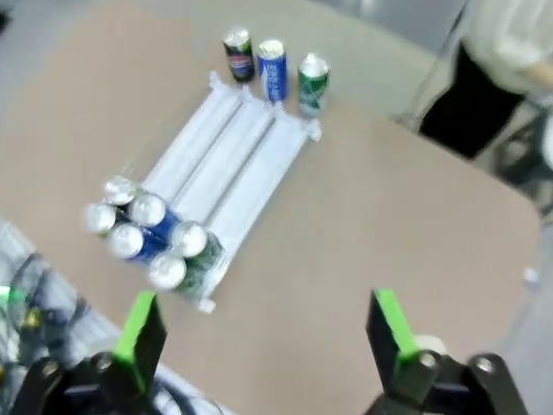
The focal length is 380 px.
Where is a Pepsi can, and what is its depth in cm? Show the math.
Location: (150, 211)
Endpoints: (145, 228), (164, 201)
Apparent span = sqrt((164 - 145)^2 + (228 - 201)^2) = 33 px
Real span: about 4.6 cm
Distance from the camera = focal length * real span / apparent span = 380 * 4.6 / 33 = 53.0 cm
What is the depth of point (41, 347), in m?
0.703
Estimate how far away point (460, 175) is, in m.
0.653
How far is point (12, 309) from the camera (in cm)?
73.8
